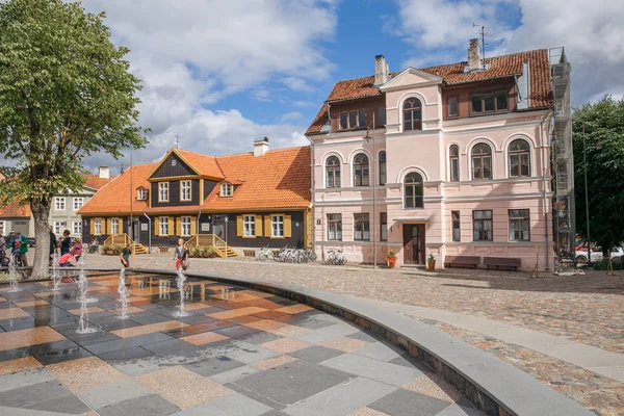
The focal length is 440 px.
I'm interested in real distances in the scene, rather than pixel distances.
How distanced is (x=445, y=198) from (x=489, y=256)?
3.75m

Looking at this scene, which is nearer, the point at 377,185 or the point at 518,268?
the point at 518,268

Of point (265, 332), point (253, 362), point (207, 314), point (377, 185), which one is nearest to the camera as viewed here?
point (253, 362)

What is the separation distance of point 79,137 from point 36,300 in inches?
273

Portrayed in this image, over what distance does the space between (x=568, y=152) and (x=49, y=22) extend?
944 inches

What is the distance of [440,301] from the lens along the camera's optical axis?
12.4m

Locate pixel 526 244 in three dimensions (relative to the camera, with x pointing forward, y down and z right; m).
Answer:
(22.19, 1.84, 10.71)

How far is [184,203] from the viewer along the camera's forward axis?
3453 centimetres

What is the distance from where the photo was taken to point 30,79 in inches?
518

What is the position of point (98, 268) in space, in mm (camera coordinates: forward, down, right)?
(19562, 2675, -9398)

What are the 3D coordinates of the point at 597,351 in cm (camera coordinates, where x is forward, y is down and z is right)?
(684, 220, 439)

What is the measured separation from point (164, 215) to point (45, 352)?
29.4 metres

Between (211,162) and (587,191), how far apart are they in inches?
1051

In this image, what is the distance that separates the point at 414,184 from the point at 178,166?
19.2 m

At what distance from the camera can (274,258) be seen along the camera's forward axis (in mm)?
28672

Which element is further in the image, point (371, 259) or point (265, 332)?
point (371, 259)

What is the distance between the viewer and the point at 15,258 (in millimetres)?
22125

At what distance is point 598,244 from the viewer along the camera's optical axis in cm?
2838

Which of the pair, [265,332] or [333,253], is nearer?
[265,332]

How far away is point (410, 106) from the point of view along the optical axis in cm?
2453

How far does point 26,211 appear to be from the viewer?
52719mm

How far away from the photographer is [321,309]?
10484mm

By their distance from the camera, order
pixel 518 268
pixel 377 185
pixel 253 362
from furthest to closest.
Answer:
pixel 377 185, pixel 518 268, pixel 253 362
